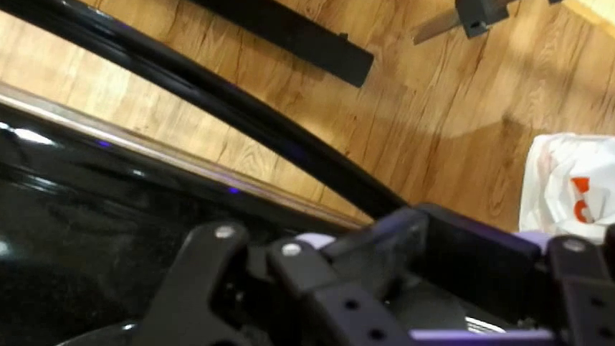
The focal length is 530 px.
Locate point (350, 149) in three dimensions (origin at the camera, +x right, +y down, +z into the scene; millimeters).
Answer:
(101, -55, 1237)

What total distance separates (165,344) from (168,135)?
1075mm

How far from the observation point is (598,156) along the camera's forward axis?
1.175 m

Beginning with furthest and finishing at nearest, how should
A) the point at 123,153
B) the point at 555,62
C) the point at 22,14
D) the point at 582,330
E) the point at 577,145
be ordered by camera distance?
the point at 555,62
the point at 577,145
the point at 22,14
the point at 123,153
the point at 582,330

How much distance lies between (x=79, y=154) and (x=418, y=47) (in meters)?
1.145

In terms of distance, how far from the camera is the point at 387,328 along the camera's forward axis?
0.089 metres

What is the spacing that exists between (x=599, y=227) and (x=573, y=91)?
1.567 feet

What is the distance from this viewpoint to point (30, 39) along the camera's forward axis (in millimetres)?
1047

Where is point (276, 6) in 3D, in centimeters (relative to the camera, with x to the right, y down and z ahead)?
(-6.5, -35.2, 110.9)

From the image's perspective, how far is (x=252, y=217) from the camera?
0.813ft

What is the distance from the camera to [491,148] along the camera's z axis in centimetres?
134.2

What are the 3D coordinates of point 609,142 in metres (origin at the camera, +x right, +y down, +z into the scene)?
(0.694, -0.070, 1.192)

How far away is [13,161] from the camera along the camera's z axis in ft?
0.713

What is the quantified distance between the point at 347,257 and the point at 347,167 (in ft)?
0.693

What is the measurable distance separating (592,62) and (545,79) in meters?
0.162

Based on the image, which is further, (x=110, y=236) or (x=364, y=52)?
(x=364, y=52)

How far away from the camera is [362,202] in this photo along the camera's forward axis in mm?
339

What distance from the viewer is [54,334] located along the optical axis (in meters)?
0.230

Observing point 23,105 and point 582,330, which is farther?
point 23,105

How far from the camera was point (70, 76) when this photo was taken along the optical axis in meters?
1.070

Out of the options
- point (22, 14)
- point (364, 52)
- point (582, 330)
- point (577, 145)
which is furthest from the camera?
point (577, 145)

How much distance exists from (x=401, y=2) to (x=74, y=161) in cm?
114.6
